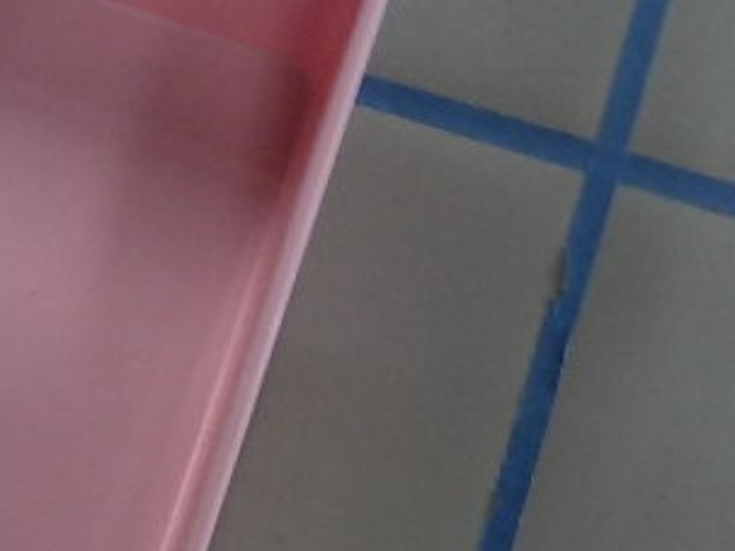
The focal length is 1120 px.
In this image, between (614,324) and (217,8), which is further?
(614,324)

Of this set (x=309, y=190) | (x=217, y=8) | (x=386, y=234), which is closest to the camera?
(x=309, y=190)

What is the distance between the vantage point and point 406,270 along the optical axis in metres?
0.350

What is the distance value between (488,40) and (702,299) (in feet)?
0.341

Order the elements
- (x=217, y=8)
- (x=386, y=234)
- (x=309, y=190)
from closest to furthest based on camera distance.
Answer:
(x=309, y=190)
(x=217, y=8)
(x=386, y=234)

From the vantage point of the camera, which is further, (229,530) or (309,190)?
(229,530)

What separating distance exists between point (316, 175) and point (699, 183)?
0.535 ft

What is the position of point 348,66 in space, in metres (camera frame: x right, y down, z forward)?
(-0.004, -0.046, 0.247)

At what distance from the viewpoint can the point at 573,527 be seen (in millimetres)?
348

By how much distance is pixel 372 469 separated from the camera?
34.3cm

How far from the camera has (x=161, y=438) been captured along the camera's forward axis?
1.105 feet

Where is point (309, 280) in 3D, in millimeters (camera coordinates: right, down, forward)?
(-18, 2, 346)

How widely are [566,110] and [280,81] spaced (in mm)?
90

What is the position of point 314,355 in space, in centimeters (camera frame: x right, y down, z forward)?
(-1.6, 2.5, 34.5)

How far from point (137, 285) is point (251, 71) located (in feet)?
0.246

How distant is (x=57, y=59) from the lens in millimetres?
342

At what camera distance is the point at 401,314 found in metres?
0.348

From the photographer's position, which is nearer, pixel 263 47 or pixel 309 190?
pixel 309 190

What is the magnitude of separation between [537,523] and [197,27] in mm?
184

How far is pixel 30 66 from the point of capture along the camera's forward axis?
0.341 metres

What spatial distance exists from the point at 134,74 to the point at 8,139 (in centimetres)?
4.4

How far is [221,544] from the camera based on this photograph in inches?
13.27

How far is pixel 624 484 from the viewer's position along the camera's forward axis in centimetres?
35.1
